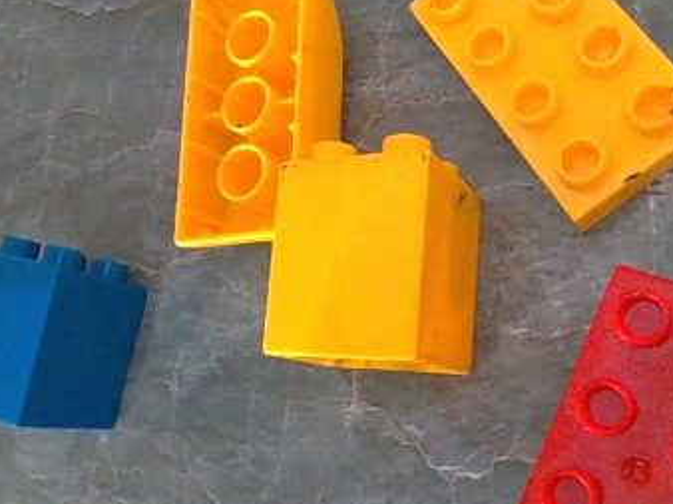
Compute the depth of point (381, 429) in camera coordinates. (in cm) Answer: Approximately 16.8 centimeters.
Which sits closer to the camera, point (86, 395) or point (50, 140), in this frame? Answer: Point (86, 395).
point (329, 116) further from lens than point (136, 250) Answer: No.
